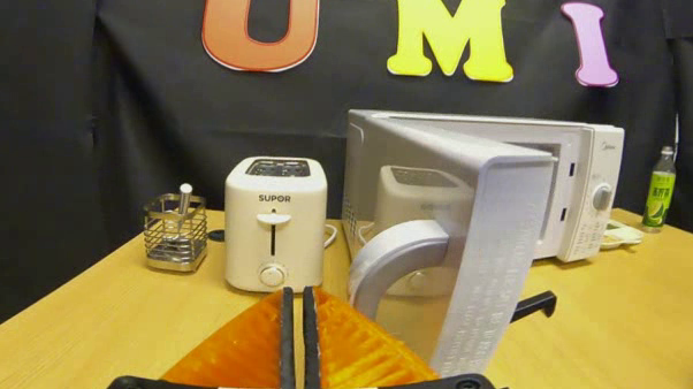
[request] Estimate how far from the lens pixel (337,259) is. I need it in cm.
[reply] 53.6cm
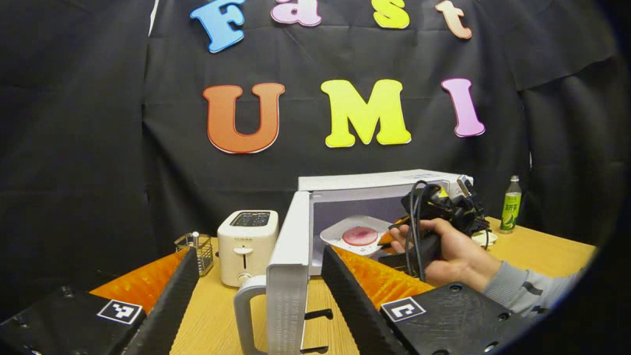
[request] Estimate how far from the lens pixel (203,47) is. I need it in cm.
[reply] 79.1cm
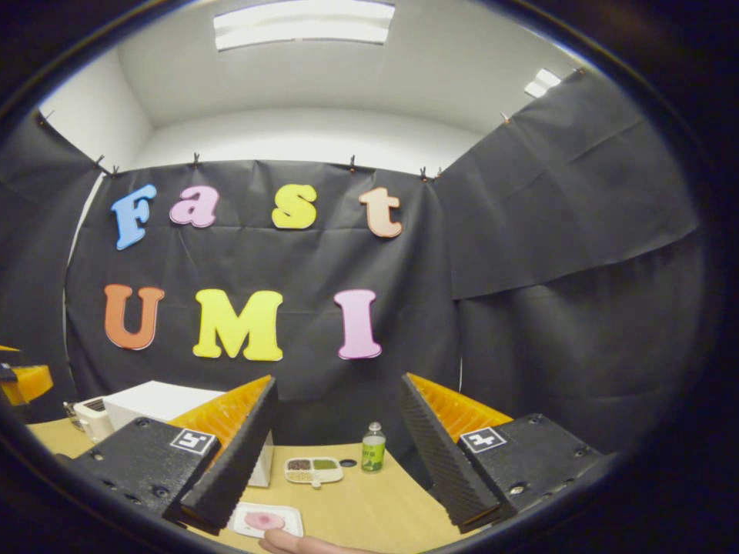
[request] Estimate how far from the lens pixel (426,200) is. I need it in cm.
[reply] 118.0cm
